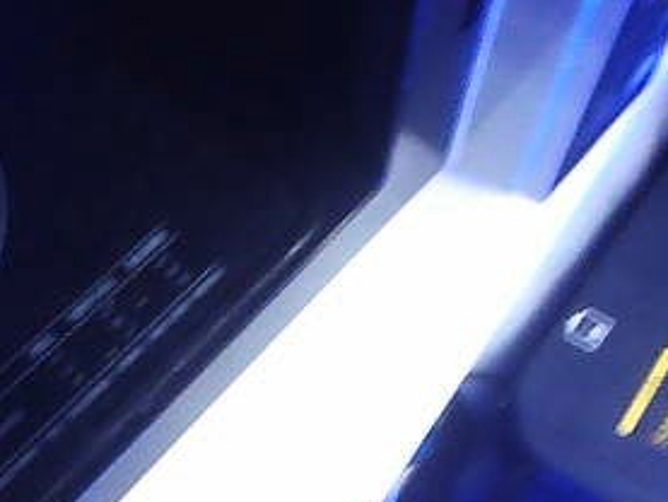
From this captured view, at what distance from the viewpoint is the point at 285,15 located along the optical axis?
327 millimetres

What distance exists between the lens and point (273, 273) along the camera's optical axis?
34.6cm

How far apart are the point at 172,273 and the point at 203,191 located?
1.30 inches

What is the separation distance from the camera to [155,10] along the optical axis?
1.223 ft

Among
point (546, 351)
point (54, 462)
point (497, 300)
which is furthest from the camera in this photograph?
point (546, 351)

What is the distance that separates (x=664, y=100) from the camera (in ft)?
2.367

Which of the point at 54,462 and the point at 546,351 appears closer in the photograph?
the point at 54,462

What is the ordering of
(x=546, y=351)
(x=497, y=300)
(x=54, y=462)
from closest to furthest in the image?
(x=54, y=462) < (x=497, y=300) < (x=546, y=351)

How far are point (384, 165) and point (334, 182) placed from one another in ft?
0.061

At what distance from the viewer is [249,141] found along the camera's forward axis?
0.371 m

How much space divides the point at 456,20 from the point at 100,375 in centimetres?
14.9

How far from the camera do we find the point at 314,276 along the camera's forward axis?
14.05 inches

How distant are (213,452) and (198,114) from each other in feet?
0.382

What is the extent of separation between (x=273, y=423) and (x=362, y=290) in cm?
5.8

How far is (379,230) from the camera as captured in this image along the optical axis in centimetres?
38.4

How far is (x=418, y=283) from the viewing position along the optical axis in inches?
15.16

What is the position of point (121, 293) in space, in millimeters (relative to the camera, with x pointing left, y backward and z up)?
(67, -340, -13)

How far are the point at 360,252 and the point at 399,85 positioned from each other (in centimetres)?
8.3

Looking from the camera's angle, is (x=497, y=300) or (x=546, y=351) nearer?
(x=497, y=300)

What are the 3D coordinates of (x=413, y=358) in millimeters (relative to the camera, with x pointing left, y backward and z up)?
(-26, -374, -36)

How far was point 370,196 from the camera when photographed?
0.358m

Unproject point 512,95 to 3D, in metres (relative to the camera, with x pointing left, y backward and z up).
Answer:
(-0.057, -0.362, 0.050)
